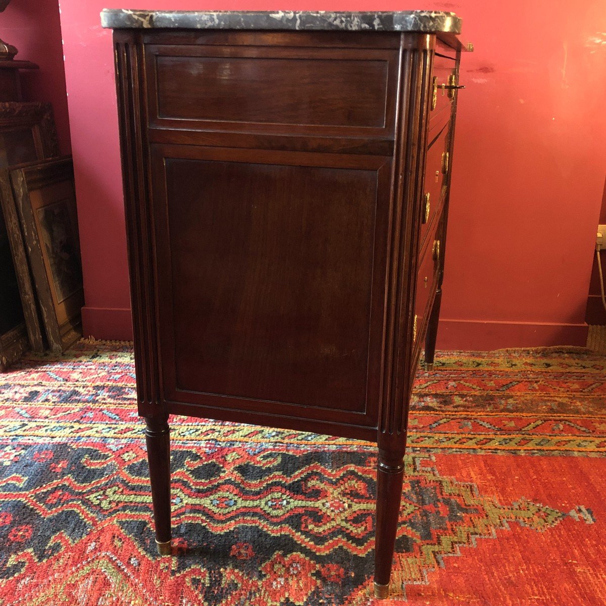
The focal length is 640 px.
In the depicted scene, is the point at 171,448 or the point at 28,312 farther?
the point at 28,312

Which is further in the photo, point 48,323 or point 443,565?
point 48,323

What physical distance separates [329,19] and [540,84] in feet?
5.30

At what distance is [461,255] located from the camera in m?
2.67

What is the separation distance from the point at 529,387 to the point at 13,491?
1.83 metres

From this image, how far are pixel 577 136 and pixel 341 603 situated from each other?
1.96 meters

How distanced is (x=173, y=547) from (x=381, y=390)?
710 millimetres

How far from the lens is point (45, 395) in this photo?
2.35 metres

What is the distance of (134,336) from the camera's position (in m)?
1.42

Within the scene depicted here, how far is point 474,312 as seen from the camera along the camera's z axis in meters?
2.75

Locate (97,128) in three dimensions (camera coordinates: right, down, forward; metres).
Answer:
(-0.84, -0.72, 2.61)

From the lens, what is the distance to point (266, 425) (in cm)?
144

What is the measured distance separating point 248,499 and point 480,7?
1.93m

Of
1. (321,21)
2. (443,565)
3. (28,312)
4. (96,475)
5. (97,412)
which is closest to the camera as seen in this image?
(321,21)

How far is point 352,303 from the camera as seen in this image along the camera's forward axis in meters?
1.29

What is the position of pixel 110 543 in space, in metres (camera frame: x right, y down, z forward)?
(-0.48, 0.61, 1.60)

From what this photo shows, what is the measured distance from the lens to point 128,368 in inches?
102

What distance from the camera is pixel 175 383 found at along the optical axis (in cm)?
146

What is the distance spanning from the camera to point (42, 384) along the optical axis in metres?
2.44

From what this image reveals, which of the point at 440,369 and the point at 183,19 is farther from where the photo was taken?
the point at 440,369

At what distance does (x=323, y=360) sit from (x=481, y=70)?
5.26 ft

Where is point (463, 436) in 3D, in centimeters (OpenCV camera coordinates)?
(54, 44, 212)

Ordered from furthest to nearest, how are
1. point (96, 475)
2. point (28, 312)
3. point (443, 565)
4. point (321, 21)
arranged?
point (28, 312), point (96, 475), point (443, 565), point (321, 21)
